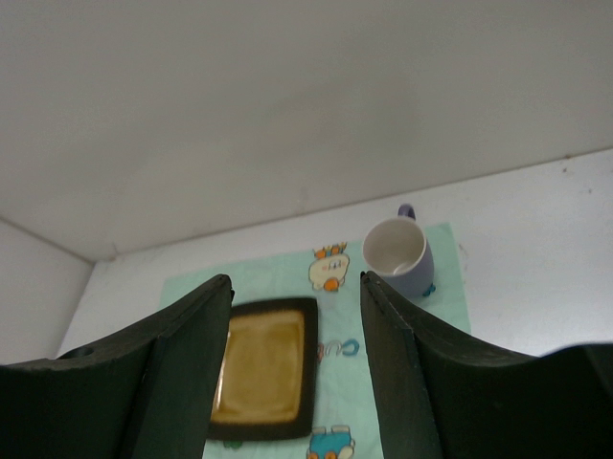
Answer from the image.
Along the gripper's pointing direction, how far is the fingertip plane from the plate located at <264, 394>?
Answer: 8.6 cm
How far does the TCP still need to travel forward to reach the level of the mint-green cartoon placemat located at <346, 425>?
Answer: 3.6 cm
which way to nudge the arm for the mint-green cartoon placemat located at <346, 425>, left or right
Answer: right
Determine the left-right offset of the plate located at <264, 394> from the fingertips.
Answer: left 5.6 cm
